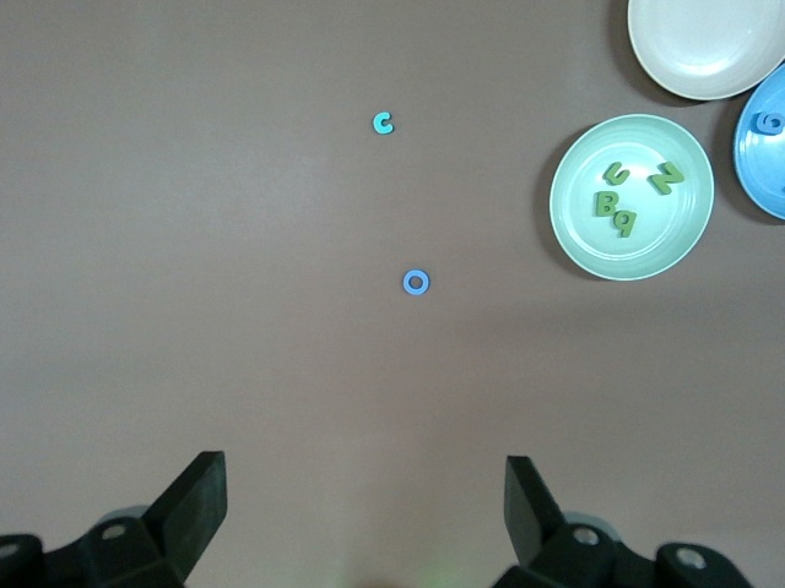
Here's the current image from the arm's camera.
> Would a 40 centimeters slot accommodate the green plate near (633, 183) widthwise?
Yes.
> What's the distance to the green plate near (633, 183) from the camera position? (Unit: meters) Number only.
0.587
